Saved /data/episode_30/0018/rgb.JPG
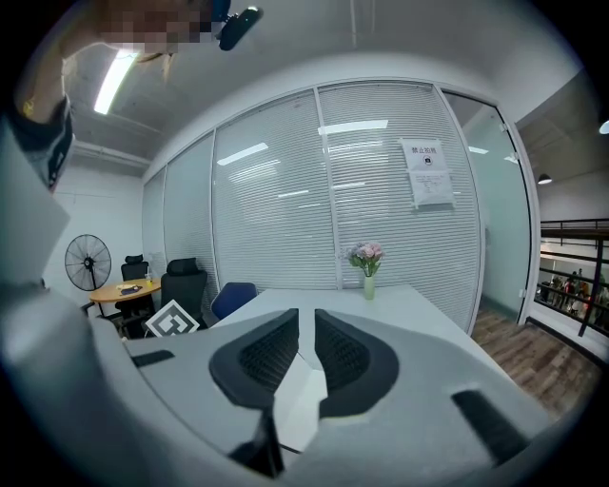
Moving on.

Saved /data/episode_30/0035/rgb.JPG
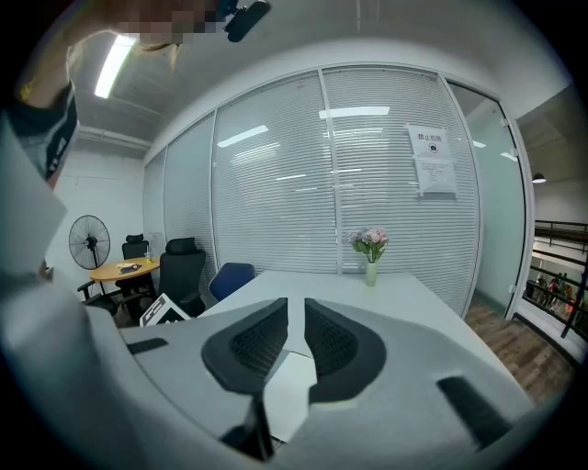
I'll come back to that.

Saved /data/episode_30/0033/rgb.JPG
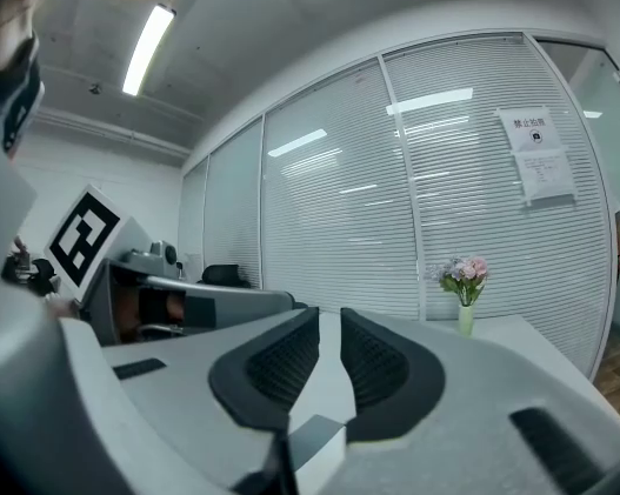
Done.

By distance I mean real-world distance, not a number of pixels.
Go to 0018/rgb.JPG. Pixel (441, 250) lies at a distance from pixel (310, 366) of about 0.99 m.
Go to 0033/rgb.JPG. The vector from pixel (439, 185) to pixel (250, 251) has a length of 1.36 m.
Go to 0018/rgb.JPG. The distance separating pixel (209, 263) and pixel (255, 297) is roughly 0.65 m.
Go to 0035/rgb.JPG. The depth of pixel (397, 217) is 0.74 m.
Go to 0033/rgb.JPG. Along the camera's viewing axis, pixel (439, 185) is 0.66 m out.
